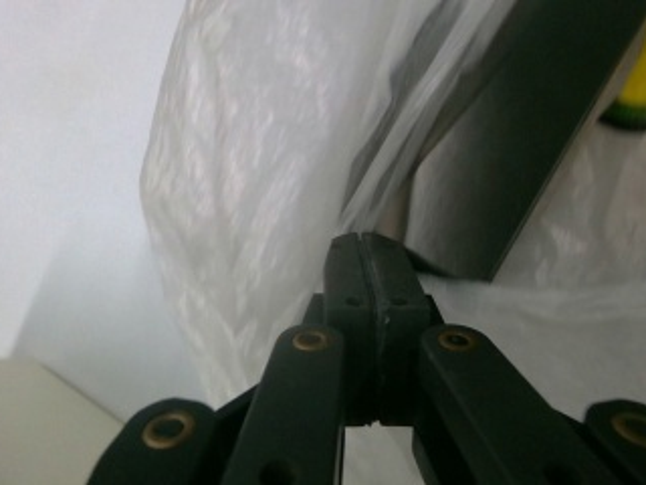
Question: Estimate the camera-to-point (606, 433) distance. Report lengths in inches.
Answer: 2.2

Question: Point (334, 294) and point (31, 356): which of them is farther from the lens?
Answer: point (31, 356)

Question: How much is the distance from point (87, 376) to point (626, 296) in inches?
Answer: 8.4

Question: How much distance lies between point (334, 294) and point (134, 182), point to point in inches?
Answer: 6.0

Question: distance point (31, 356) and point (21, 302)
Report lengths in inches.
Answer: 1.1

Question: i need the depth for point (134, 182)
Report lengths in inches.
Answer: 7.9

